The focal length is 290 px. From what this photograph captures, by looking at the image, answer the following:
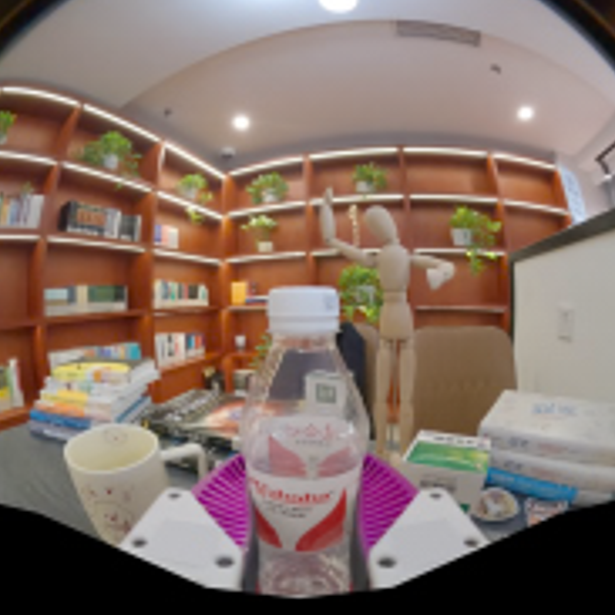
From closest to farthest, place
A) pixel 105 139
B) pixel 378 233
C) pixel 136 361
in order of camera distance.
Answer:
pixel 378 233, pixel 136 361, pixel 105 139

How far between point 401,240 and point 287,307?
2.27 metres

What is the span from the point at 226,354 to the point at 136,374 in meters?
2.17

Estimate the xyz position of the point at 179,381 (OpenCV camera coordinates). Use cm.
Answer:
(-106.6, 60.2, 223.6)

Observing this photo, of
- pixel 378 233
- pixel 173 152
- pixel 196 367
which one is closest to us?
pixel 378 233

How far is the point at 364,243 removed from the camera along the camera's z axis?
2268 mm

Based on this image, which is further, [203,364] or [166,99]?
[203,364]

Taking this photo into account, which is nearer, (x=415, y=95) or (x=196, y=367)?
(x=415, y=95)

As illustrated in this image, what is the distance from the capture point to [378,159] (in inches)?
87.98

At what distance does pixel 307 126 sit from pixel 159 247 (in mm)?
1468

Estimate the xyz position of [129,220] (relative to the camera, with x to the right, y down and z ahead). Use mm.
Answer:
(-1160, -602, 1616)

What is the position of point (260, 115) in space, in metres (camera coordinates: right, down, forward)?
(-0.346, -1.487, 1.887)

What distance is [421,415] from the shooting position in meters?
0.83

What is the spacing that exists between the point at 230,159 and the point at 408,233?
69.63 inches

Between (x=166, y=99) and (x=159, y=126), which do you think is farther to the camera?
(x=159, y=126)

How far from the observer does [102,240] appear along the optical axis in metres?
1.33

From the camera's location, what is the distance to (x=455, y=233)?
1.91 metres

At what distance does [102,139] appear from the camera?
1.22 metres

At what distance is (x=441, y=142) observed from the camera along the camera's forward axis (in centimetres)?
196.3

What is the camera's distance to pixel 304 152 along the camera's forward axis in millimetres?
2277

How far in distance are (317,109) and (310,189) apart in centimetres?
69.8

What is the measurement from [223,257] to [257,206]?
0.54m

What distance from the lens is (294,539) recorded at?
96mm
